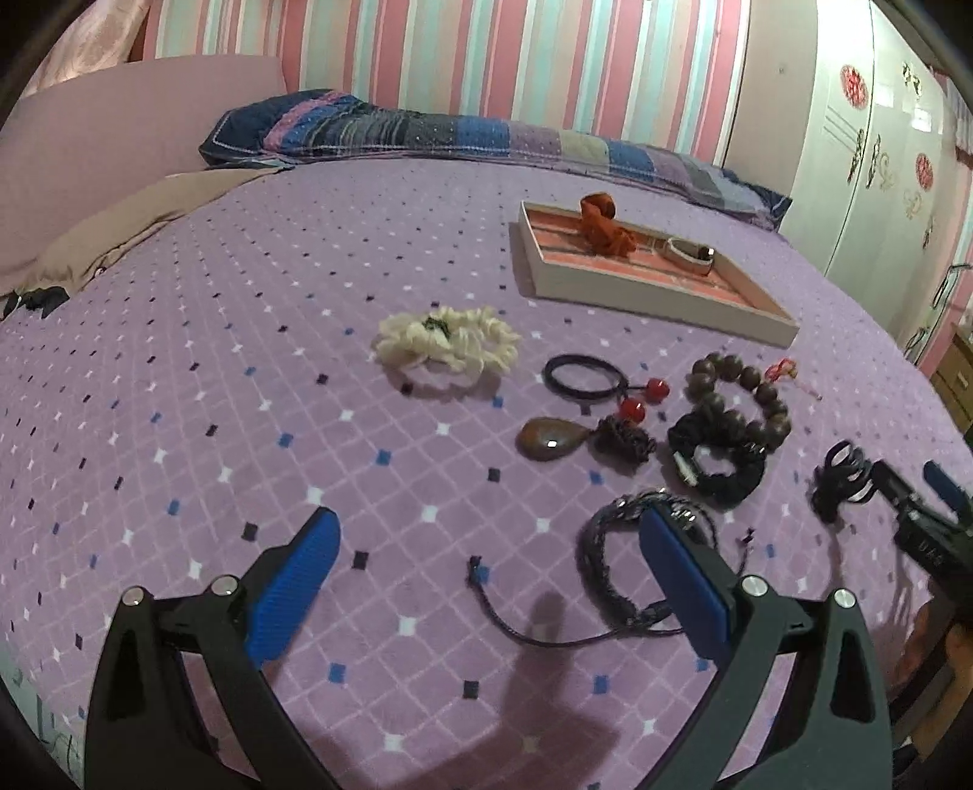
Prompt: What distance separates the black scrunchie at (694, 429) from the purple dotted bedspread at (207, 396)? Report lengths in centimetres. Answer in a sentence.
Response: The distance separating the black scrunchie at (694, 429) and the purple dotted bedspread at (207, 396) is roughly 29cm.

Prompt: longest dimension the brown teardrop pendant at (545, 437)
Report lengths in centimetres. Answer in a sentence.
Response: Taking its longest dimension, the brown teardrop pendant at (545, 437) measures about 4cm.

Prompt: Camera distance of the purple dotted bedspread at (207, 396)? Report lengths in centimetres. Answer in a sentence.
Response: The image puts the purple dotted bedspread at (207, 396) at a depth of 18cm.

